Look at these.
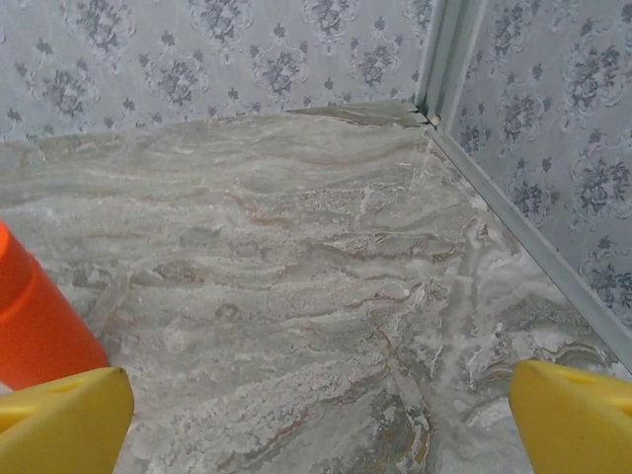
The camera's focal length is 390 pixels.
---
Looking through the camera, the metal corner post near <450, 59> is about 46cm away.
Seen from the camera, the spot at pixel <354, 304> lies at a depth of 26cm.
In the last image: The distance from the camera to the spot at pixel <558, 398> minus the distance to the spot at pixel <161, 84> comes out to -35cm.
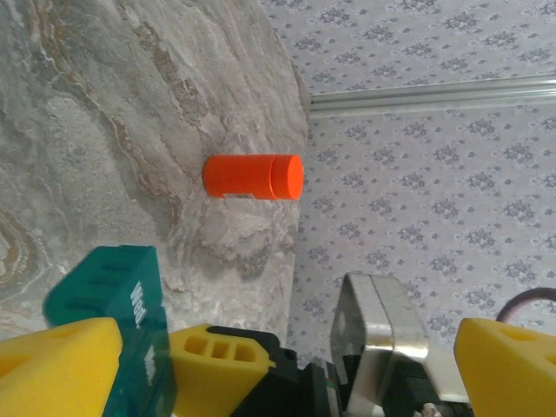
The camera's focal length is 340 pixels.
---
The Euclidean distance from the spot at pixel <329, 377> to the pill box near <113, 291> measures 12cm.
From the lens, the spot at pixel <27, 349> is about 7cm away.
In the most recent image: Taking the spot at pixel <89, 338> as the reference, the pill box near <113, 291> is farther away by 2cm.
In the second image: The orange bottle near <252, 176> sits 38cm from the camera.
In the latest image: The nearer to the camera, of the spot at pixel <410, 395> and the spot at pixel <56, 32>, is the spot at pixel <410, 395>.
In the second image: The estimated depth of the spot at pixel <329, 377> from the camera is 17cm.
